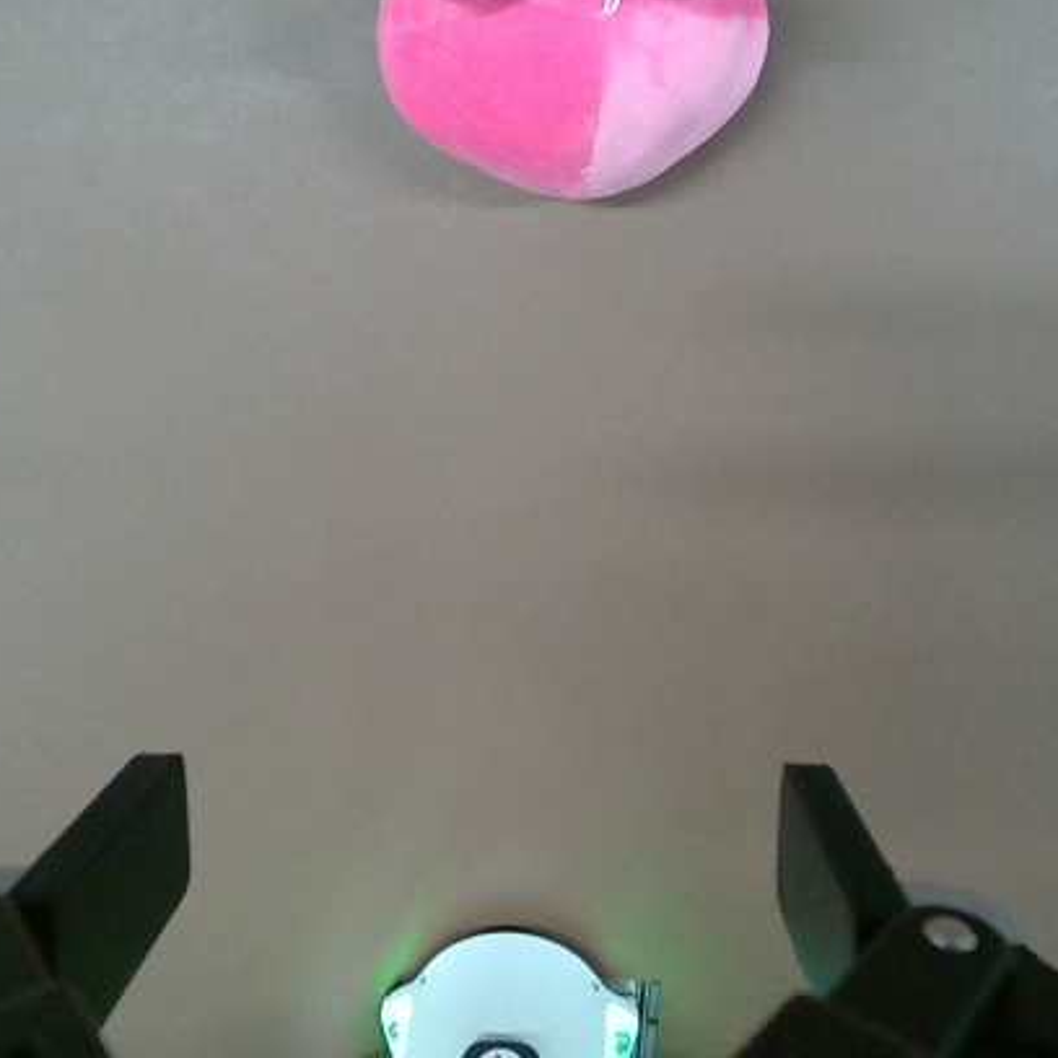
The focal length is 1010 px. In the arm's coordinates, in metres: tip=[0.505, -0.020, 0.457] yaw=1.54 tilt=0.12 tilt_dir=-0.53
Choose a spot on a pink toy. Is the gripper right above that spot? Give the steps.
Pink toy: at (576, 19)
Where the gripper would land: (574, 406)
Error right in the image ≈ 0.008 m
Error up in the image ≈ 0.184 m
Image right, in the arm's axes = (cos(yaw), sin(yaw)) = (cos(1.54), sin(1.54)) = (0.031, 1.000)
Image up, in the arm's axes = (-sin(yaw), cos(yaw)) = (-1.000, 0.031)
Move = error right × image right + error up × image up = 0.008 × (0.031, 1.000) + 0.184 × (-1.000, 0.031) = (-0.184, 0.014) m
Target = tip + move = (0.505, -0.020) + (-0.184, 0.014) = (0.321, -0.006) m
Length of the move = √((-0.184)² + 0.014²) = 0.185 m
Lined up (within 0.02 m)? 0.185 ≥ 0.02, so no
